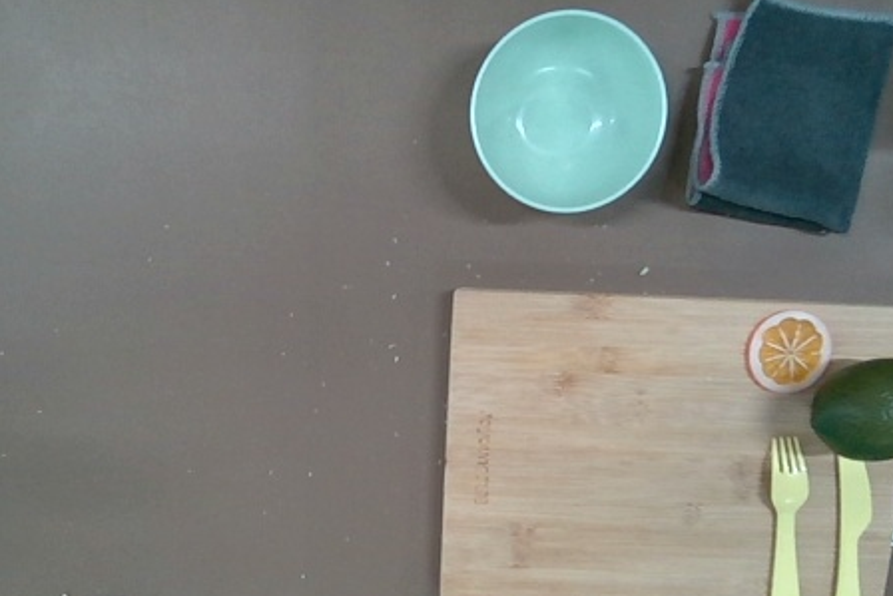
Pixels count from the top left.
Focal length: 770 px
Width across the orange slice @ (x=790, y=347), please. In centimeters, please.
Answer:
approx. 5.6 centimeters
